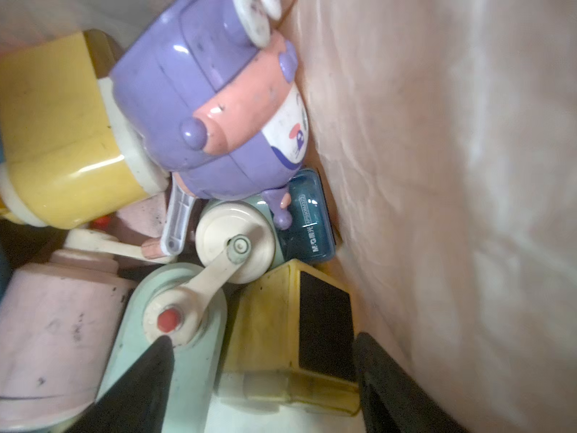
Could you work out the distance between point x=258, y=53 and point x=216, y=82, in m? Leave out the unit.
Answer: 0.019
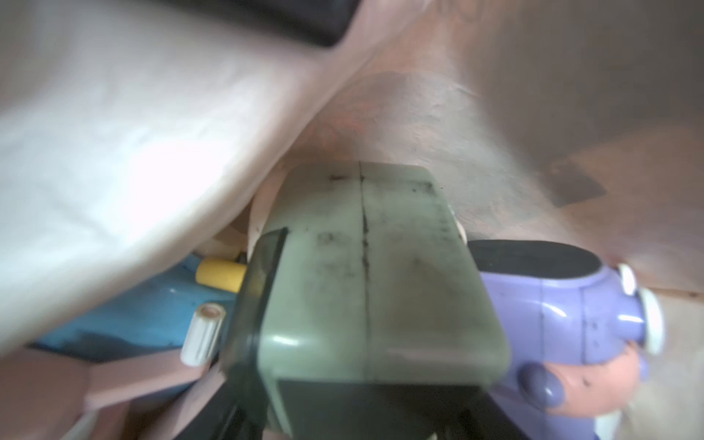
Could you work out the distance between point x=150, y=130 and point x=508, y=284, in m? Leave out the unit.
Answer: 0.106
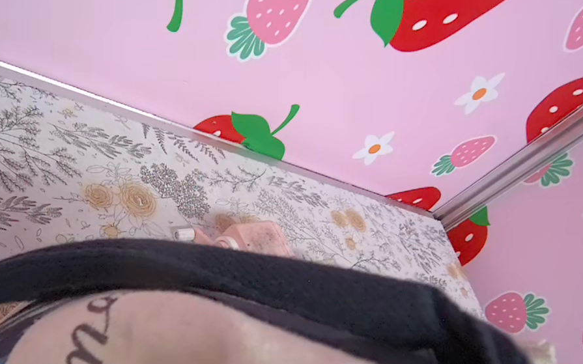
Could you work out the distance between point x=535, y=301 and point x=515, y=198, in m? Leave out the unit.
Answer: 0.165
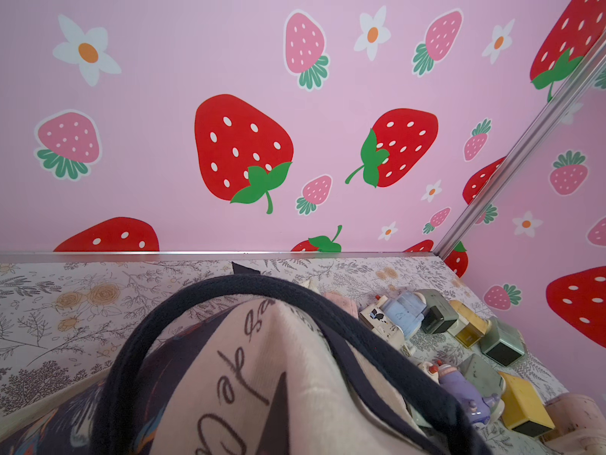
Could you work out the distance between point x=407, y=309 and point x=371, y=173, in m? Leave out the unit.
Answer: 0.268
